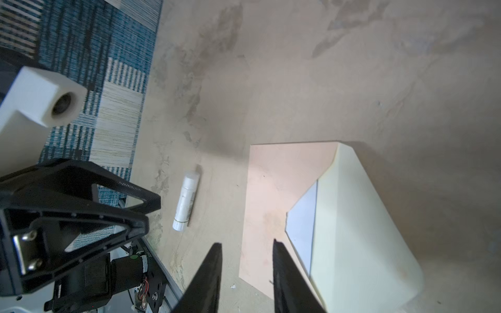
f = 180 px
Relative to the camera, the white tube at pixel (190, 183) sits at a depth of 29.8 cm.
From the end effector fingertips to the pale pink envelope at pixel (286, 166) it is 12.2 cm.
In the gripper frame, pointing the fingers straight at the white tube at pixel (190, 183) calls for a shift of 9.3 cm to the left and 8.7 cm down.
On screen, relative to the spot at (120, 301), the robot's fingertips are higher.
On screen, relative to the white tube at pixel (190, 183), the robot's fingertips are lower.
